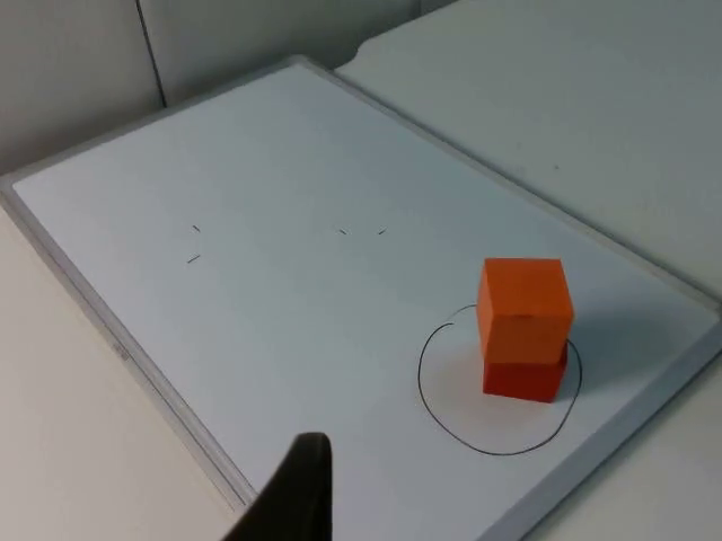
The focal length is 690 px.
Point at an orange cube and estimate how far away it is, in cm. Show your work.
Pixel: (525, 312)
Edge pixels: (523, 363), (525, 259)
Size in pixels = √((525 − 523)² + (363 − 259)²) = 104 px
Real size ≈ 6.9 cm
Distance = focal length × real size ÷ size in pixels = 690 × 6.9 ÷ 104 = 45.8 cm
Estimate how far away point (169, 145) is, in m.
0.741
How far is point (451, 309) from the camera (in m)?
0.560
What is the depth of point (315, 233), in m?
0.632
